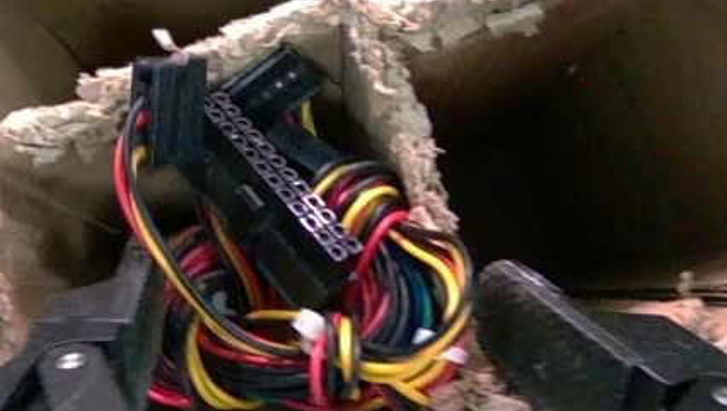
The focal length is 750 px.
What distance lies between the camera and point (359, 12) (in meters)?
0.157

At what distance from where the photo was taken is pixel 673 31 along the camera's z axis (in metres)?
0.218

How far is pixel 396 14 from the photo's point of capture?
0.516ft

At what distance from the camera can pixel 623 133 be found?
0.263 m

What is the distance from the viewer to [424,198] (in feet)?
0.517
